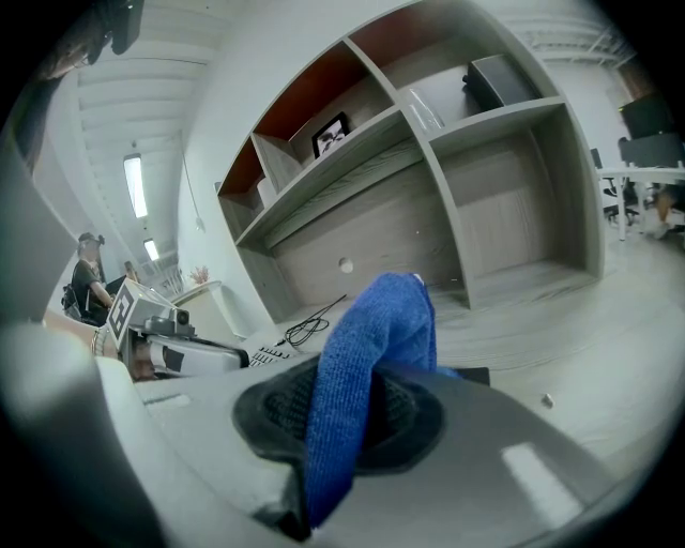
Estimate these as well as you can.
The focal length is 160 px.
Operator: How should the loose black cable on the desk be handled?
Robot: Lift it gently by a loop and move it aside without tugging on its ends.
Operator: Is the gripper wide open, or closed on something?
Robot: The gripper appears closed on a piece of fabric.
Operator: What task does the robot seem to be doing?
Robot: Wiping or tidying a desk
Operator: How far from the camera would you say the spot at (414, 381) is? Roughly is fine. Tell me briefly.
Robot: Approximately 6 centimetres.
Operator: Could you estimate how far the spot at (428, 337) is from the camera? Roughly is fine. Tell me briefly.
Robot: 10 centimetres, roughly.
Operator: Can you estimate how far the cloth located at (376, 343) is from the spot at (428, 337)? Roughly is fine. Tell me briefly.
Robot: 5 centimetres
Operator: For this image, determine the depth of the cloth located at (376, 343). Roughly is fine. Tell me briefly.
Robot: 8 centimetres, roughly.
